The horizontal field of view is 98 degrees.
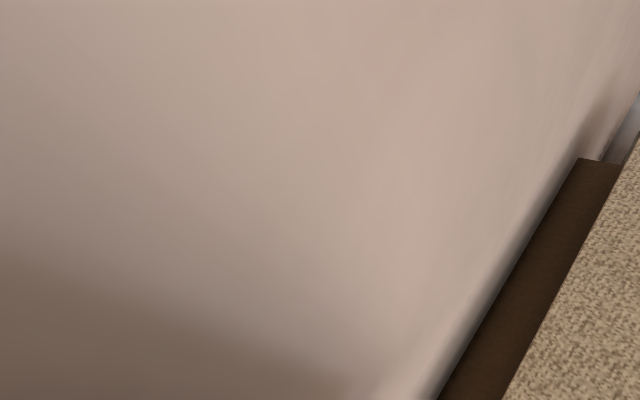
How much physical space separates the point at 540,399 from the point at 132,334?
1.701 ft

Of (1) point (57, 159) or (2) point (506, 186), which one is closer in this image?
(1) point (57, 159)

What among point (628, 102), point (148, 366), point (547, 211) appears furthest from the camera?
point (628, 102)

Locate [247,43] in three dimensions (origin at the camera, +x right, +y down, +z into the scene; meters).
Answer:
(-0.028, -0.060, 0.107)

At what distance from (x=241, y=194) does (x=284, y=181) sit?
0.023 m

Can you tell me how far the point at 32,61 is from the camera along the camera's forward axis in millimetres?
73

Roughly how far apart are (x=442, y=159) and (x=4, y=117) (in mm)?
259

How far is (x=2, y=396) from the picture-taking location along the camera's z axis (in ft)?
0.307

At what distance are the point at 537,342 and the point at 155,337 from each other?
1.724 feet

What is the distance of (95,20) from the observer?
78mm

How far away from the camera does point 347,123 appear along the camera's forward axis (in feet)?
0.511

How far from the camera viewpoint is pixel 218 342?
5.82 inches

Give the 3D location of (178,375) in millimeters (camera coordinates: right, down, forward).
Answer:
(-70, 87, 138)

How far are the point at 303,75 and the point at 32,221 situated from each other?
0.110 m

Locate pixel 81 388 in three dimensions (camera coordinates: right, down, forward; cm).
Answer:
(-9.4, 7.4, 11.0)

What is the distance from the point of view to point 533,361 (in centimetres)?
41.2

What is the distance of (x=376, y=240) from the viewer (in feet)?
0.719

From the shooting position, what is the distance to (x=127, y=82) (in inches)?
3.44

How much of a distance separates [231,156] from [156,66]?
0.040 metres

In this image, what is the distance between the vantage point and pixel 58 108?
79 mm

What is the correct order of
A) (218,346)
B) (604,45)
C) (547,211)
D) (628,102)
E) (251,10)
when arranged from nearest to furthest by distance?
(251,10)
(218,346)
(604,45)
(547,211)
(628,102)

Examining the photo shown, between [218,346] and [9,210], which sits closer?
[9,210]

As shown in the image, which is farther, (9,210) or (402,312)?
(402,312)
